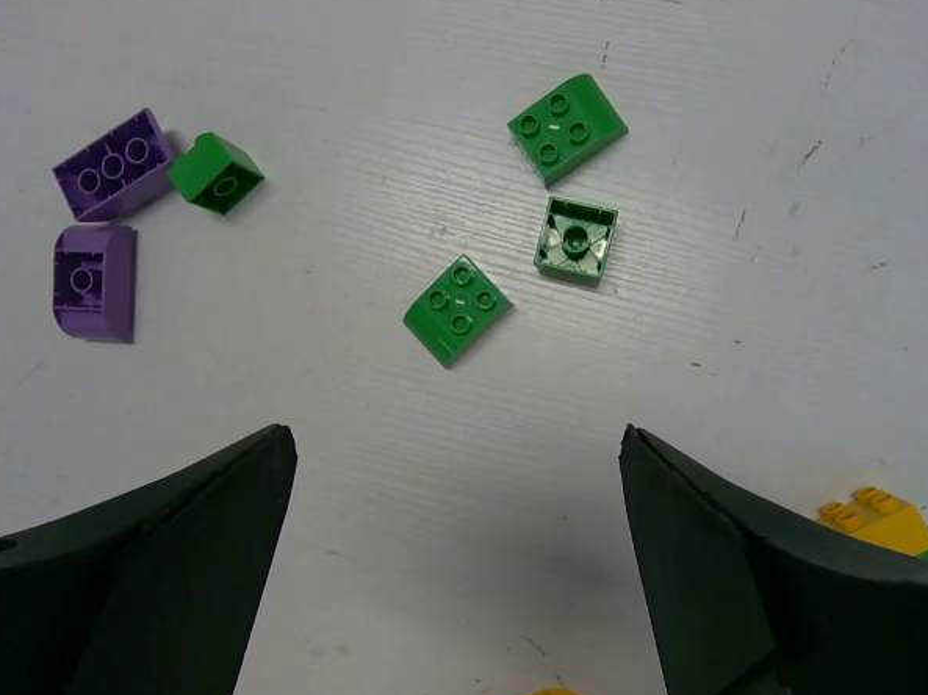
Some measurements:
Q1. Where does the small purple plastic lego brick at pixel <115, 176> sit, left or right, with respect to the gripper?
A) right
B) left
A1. B

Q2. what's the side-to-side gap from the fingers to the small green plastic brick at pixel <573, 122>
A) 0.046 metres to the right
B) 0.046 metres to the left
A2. A

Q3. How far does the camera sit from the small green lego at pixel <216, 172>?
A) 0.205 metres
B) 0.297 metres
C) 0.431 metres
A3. B

